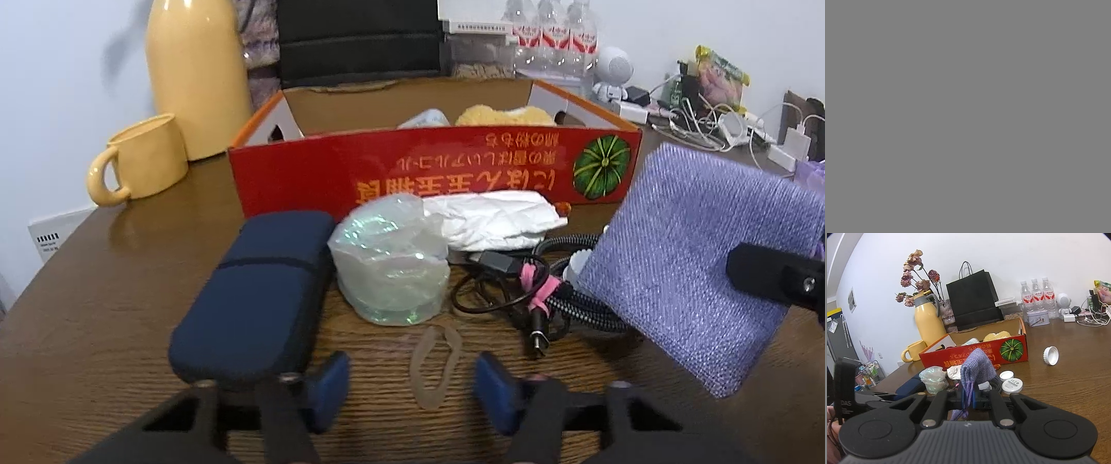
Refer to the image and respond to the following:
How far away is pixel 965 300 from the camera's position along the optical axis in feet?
2.226

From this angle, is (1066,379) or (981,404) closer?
(981,404)

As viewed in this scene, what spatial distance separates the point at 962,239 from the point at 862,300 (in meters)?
1.556

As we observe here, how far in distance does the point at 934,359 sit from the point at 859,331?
6.831 feet

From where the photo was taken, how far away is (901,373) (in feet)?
1.693

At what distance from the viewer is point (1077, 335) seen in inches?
13.12

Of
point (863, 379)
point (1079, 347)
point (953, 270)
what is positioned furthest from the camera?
point (863, 379)

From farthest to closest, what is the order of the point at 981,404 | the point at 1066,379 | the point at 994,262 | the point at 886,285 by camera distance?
the point at 886,285, the point at 994,262, the point at 1066,379, the point at 981,404

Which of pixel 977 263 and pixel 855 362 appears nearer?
pixel 977 263

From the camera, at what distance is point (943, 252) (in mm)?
683

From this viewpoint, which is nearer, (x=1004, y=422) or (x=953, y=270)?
(x=1004, y=422)

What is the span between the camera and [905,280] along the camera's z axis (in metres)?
0.615

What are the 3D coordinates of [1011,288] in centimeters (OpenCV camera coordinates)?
(23.7, -35.1, 65.2)

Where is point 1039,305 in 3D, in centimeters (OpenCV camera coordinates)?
(37.0, -23.8, 58.6)

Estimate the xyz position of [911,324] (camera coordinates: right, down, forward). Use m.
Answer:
(-0.496, -0.231, 1.055)

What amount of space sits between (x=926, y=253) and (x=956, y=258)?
0.259m

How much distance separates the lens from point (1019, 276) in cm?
60.3

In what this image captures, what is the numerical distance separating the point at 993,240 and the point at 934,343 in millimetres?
669

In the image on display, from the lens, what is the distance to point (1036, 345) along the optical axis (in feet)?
1.225

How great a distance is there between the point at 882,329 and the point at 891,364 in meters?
0.471

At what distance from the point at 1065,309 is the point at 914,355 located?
31.62 inches

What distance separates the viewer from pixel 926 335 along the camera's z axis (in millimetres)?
652

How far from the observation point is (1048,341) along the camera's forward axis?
0.371 meters
